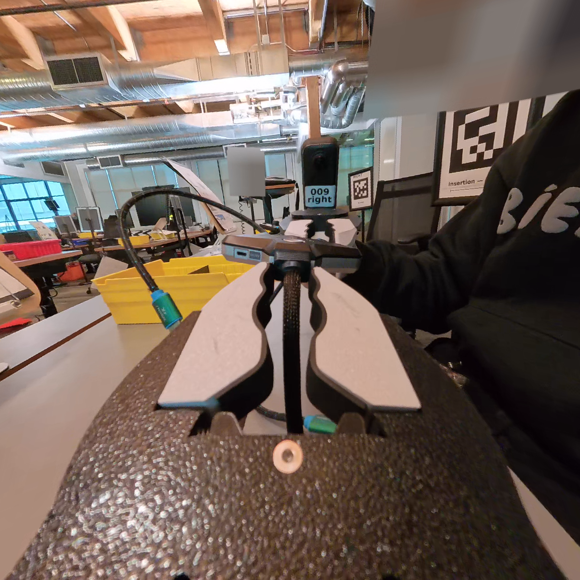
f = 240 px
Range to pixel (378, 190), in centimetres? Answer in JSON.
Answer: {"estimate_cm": 161.1}
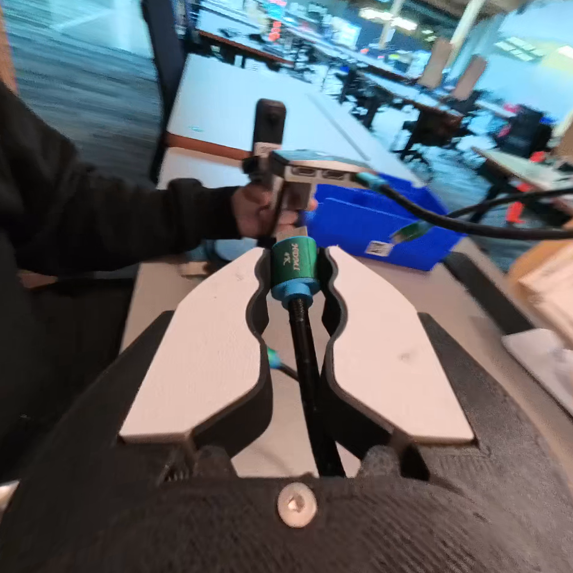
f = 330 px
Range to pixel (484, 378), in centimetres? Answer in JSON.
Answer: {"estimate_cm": 7.4}
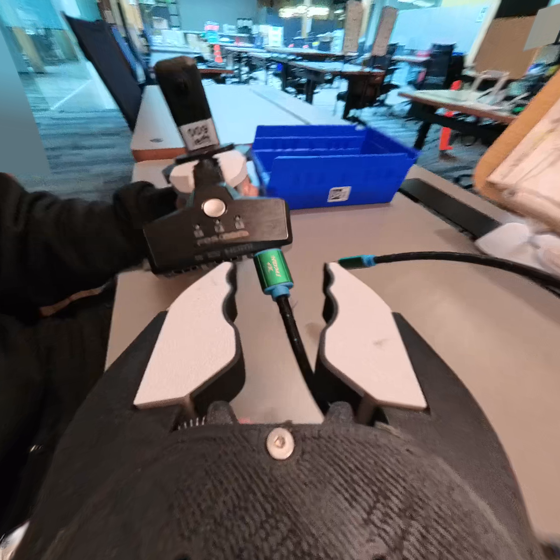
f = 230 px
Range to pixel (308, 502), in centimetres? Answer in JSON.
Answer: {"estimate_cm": 4.2}
